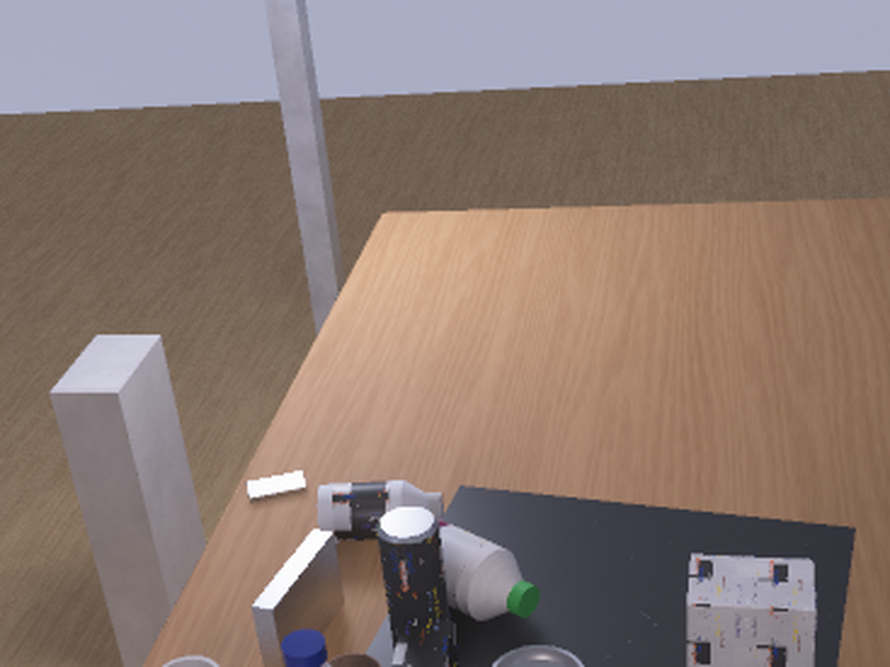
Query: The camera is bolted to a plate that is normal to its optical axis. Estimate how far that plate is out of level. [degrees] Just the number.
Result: 63
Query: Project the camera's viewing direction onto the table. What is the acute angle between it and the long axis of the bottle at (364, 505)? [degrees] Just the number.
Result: 85
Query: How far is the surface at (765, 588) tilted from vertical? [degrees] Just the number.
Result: 90
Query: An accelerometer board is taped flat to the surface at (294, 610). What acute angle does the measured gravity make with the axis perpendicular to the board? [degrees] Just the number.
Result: 90
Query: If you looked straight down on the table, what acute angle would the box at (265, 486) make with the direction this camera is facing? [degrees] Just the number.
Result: 79
